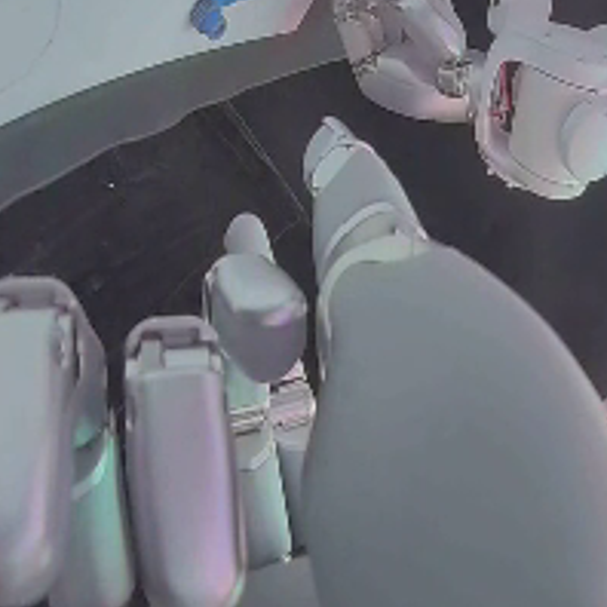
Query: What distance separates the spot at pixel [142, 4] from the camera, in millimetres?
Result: around 221 mm
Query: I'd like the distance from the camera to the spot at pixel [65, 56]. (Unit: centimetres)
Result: around 20.2 cm
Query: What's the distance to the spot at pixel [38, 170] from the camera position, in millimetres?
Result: around 258 mm
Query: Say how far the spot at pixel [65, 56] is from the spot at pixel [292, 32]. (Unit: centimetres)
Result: around 27.8 cm
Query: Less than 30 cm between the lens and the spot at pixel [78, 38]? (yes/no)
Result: yes
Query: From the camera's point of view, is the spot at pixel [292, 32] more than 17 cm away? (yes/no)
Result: yes
